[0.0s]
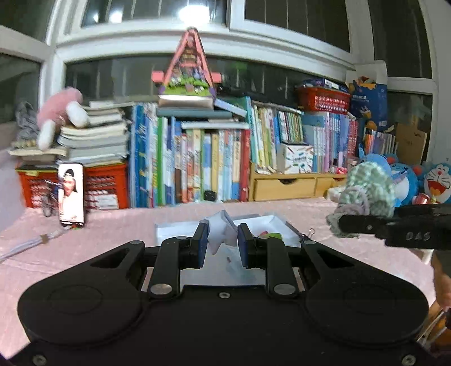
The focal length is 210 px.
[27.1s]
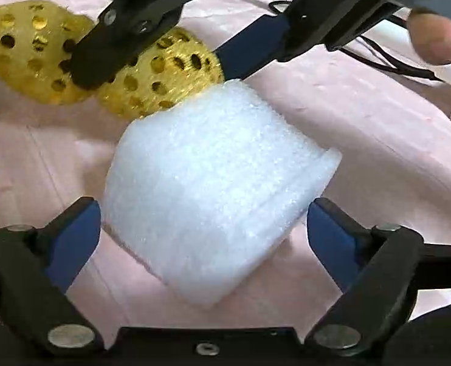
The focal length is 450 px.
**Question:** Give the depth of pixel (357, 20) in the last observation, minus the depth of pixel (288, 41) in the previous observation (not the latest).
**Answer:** -514 mm.

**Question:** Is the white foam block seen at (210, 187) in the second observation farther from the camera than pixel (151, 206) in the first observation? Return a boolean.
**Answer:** False

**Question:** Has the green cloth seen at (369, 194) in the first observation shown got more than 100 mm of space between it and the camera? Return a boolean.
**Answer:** True

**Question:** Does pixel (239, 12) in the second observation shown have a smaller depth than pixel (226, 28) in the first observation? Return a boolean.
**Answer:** True

